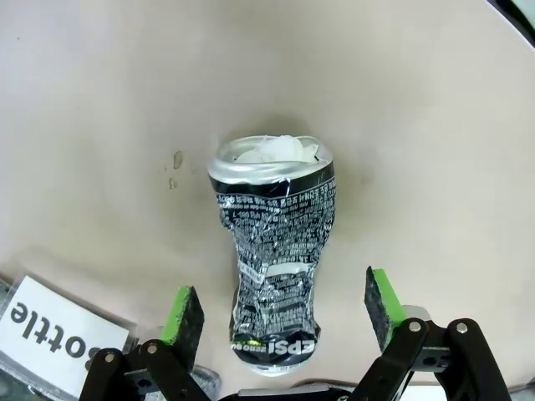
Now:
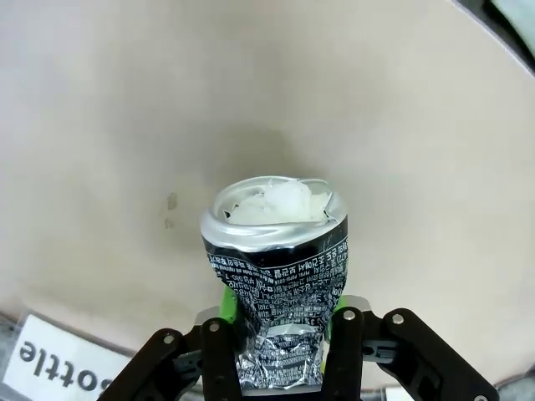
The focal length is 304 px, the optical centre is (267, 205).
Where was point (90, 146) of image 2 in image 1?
[100, 100]
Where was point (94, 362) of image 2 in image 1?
[84, 330]
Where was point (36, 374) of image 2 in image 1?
[24, 336]
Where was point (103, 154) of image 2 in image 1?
[112, 108]
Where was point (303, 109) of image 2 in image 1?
[318, 72]
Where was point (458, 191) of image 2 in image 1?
[474, 177]
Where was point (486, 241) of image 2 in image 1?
[500, 235]
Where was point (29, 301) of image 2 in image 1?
[27, 261]
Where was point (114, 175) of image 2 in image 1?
[121, 130]
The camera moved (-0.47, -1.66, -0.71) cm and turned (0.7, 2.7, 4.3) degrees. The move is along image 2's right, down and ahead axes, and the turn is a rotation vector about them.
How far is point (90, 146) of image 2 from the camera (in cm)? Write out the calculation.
Same point in image 1: (100, 100)
Lens distortion: too large to triangulate
Depth: about 14.9 cm
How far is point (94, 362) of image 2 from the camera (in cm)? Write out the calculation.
Same point in image 1: (84, 330)
Lens distortion: too large to triangulate
Depth: about 19.8 cm
